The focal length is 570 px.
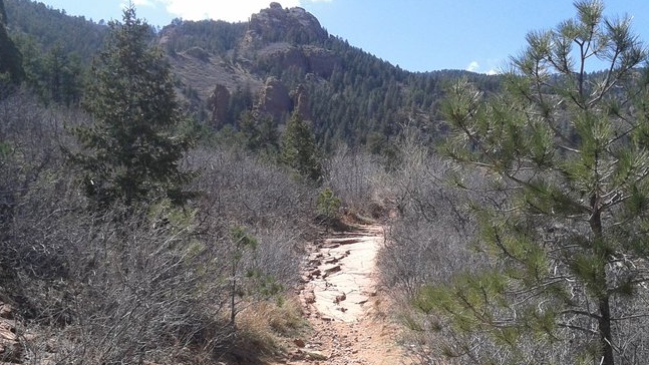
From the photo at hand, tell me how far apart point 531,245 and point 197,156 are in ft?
58.0

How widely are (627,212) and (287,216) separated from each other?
13973mm

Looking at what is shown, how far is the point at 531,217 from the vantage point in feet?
11.7

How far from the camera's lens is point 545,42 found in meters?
3.66

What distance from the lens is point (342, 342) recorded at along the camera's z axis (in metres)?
8.74

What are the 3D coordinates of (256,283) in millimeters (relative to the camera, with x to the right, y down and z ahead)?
(-969, 1433, 8055)

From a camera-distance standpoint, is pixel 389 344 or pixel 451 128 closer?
pixel 451 128

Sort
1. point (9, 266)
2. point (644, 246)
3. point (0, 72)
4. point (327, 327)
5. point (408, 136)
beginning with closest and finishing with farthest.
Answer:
1. point (644, 246)
2. point (9, 266)
3. point (327, 327)
4. point (408, 136)
5. point (0, 72)

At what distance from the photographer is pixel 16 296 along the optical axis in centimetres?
556

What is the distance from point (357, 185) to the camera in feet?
81.3

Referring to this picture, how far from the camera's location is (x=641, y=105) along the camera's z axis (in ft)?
10.8

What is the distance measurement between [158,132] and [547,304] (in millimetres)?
6367

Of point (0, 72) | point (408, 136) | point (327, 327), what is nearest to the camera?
point (327, 327)

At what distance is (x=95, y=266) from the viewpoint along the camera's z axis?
590cm

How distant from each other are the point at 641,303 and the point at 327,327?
5.41 m

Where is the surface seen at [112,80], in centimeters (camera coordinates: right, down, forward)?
(-308, -148, 828)

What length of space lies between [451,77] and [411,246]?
611 cm

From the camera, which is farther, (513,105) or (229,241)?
(229,241)

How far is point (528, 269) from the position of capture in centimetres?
312

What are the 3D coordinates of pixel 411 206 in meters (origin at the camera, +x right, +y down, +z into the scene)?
(2.11, 0.57, 13.68)

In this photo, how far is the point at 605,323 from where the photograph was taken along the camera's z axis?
3.51 meters

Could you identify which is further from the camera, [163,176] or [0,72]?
[0,72]

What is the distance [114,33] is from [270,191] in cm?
957
